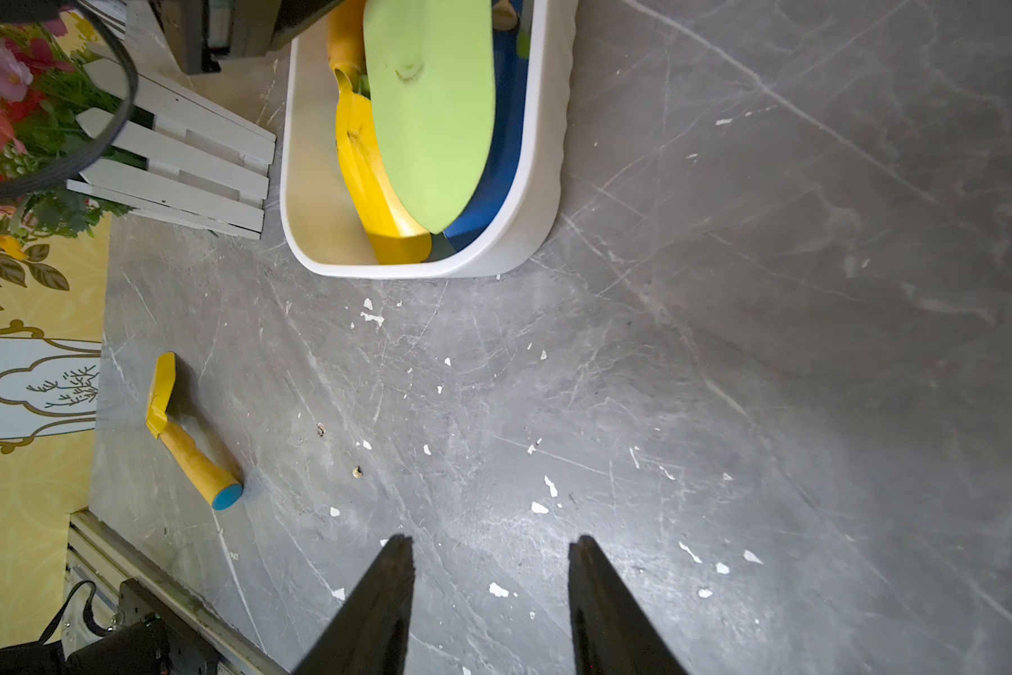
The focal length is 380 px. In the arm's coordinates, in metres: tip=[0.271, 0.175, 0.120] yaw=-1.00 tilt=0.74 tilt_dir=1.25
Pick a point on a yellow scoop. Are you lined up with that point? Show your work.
Yellow scoop: pixel (211, 479)
Going straight down, the gripper lands at: (597, 463)
Gap right in the image ≈ -0.330 m
Gap up in the image ≈ -0.045 m
Image right, in the arm's axes = (cos(yaw), sin(yaw)) = (cos(-1.00), sin(-1.00)) = (0.540, -0.841)
Image up, in the arm's axes = (-sin(yaw), cos(yaw)) = (0.841, 0.540)
Move = gap right × image right + gap up × image up = -0.330 × (0.540, -0.841) + (-0.045) × (0.841, 0.540) = (-0.216, 0.253) m
New position = tip + move = (0.271, 0.175) + (-0.216, 0.253) = (0.055, 0.428) m
Distance to move = √((-0.216)² + 0.253²) = 0.333 m
Lined up (within 0.02 m)? 0.333 ≥ 0.02, so no
